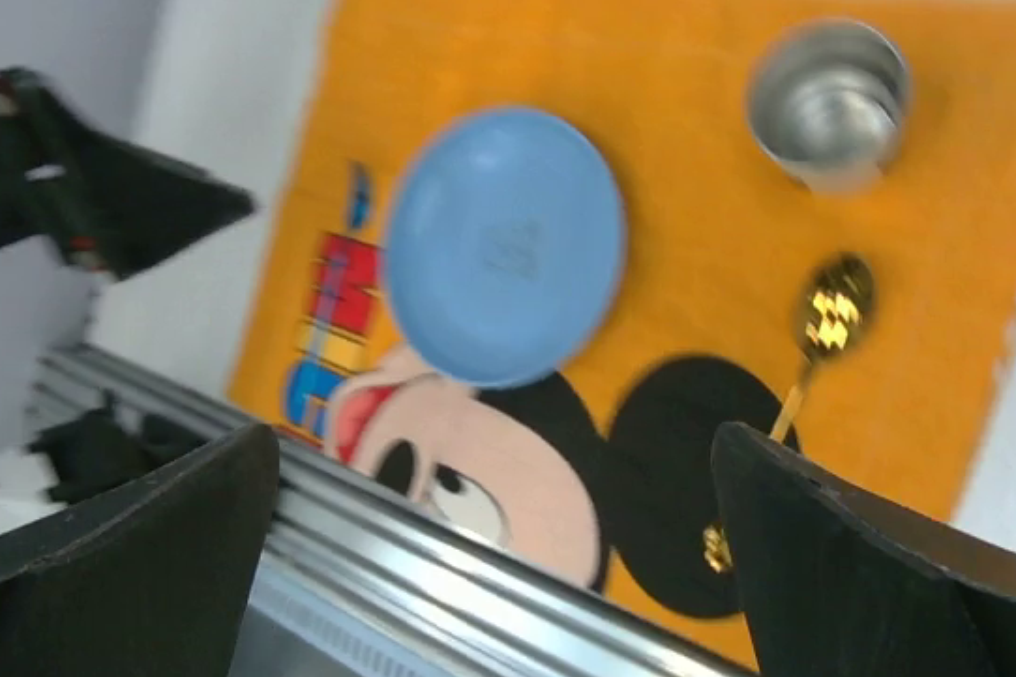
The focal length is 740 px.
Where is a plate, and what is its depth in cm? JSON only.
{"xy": [505, 227], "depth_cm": 54.7}
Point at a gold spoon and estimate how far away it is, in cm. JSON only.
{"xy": [838, 299], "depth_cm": 41.6}
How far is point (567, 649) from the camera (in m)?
0.50
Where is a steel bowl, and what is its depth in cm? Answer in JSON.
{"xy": [831, 90], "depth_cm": 43.6}
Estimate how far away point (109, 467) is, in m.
0.57
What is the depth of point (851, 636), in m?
0.09
